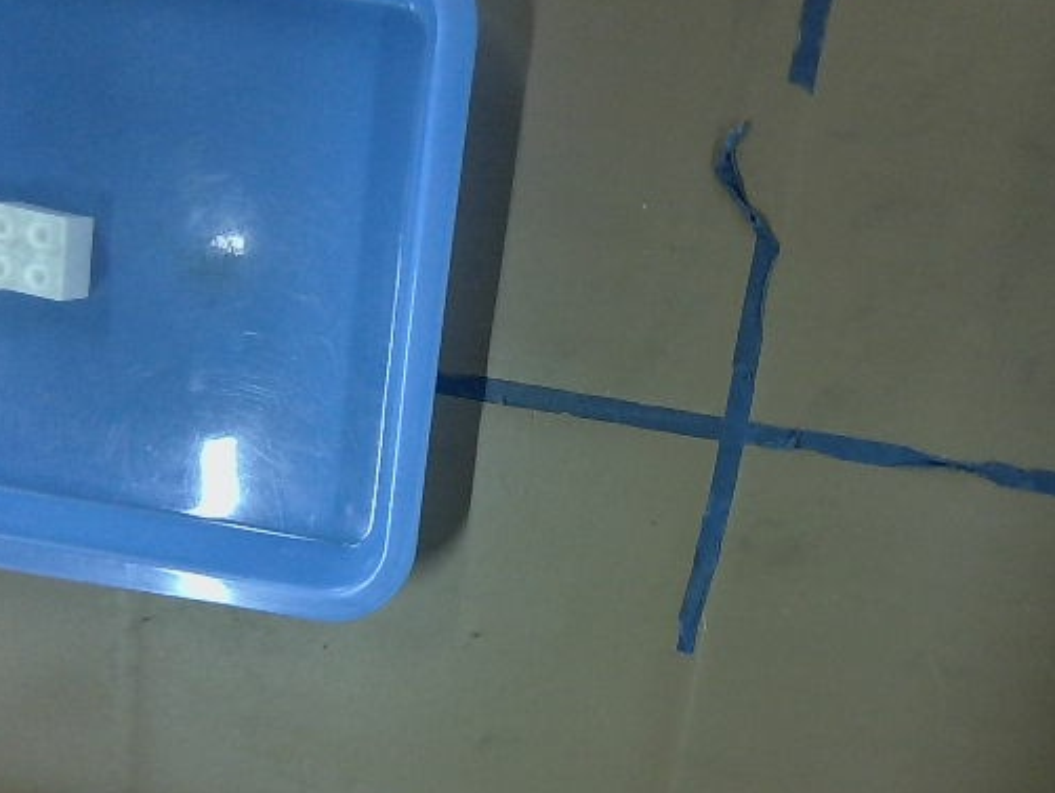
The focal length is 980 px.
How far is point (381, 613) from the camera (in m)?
0.427
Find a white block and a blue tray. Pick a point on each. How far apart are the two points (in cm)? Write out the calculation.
White block: pixel (34, 247), depth: about 37.0 cm
Blue tray: pixel (202, 430), depth: about 41.0 cm
Offset in the image plane: about 8.3 cm
Depth offset = 41.0 - 37.0 = 4.0 cm
Straight-line distance = sqrt(offset in the image plane^2 + depth offset^2) = sqrt(8.3^2 + 4.0^2) = 9.2 cm
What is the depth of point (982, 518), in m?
0.407
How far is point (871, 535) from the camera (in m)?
0.411
